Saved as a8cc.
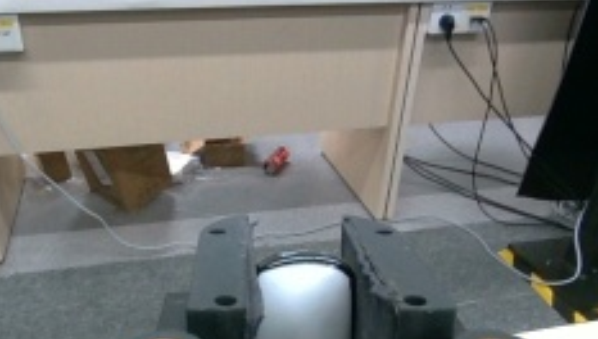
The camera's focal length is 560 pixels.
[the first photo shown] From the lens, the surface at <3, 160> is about 5.3 ft away.
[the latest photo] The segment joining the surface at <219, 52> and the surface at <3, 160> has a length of 2.5 ft.
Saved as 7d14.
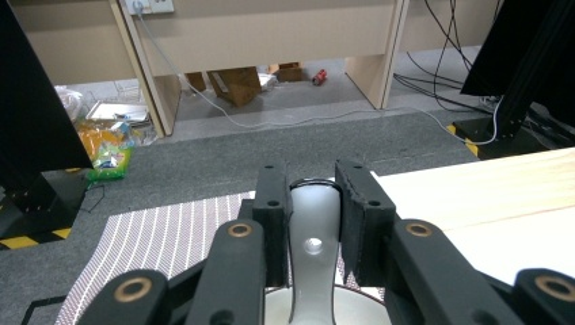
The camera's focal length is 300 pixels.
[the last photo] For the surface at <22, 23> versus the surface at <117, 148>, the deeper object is the surface at <117, 148>.
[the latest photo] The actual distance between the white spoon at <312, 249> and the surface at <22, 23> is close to 5.0 ft.
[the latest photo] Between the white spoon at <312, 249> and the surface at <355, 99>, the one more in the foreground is the white spoon at <312, 249>.
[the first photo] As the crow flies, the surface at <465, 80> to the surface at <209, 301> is 5.5 ft.
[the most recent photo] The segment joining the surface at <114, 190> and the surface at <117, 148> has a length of 0.9 ft.
